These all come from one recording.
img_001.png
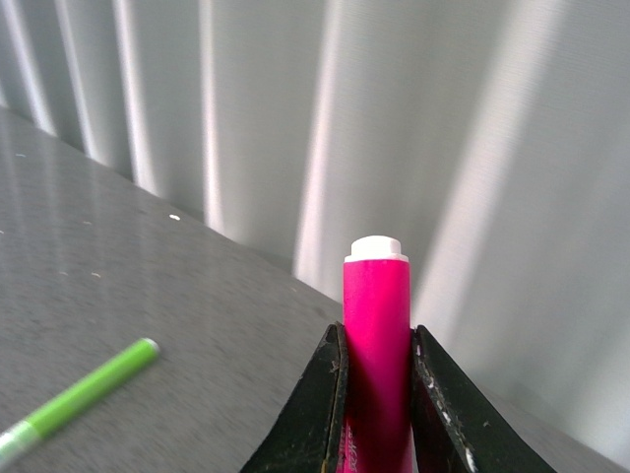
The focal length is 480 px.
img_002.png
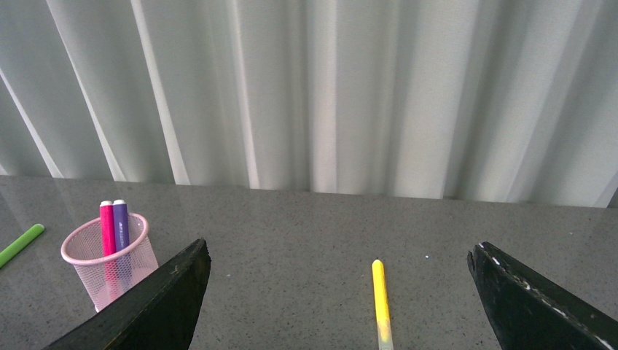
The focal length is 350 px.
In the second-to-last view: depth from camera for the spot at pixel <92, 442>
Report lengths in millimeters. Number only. 302
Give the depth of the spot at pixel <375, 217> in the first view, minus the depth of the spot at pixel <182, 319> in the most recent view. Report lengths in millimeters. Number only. 303
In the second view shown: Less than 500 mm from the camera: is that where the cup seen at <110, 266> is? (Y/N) Y
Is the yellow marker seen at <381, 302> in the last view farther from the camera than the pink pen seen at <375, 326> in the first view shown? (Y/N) Y
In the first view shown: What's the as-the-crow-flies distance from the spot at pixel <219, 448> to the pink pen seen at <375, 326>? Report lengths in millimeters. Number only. 263
